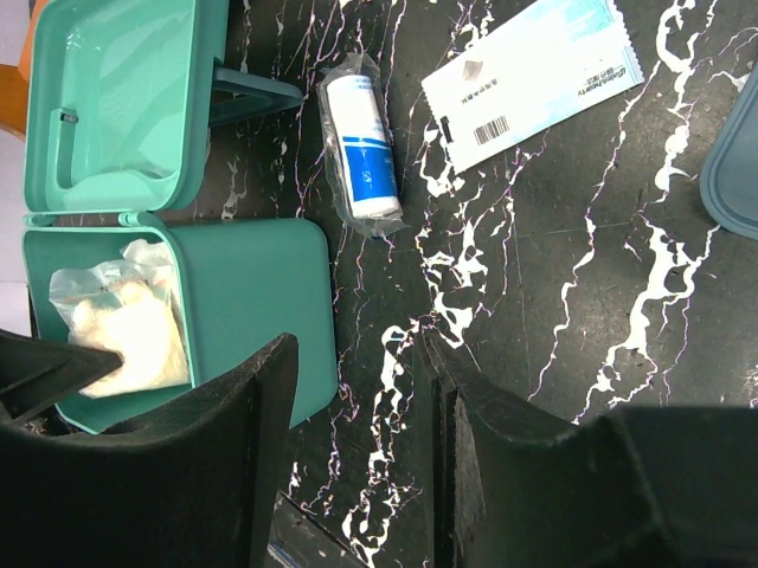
<question>How far forward is the plastic bag located at column 351, row 101, measured from the fingertips along where the gripper points? Use a full sentence.</question>
<answer>Depth-wise, along the approach, the plastic bag located at column 351, row 101 lies in front of the fingers by 17.8 centimeters.</answer>
<question>how much left or right till im lined up with the plastic bag located at column 351, row 101
Use a full sentence.</question>
<answer>To be in line with the plastic bag located at column 351, row 101, the fingertips should slide 0.6 centimeters left.</answer>
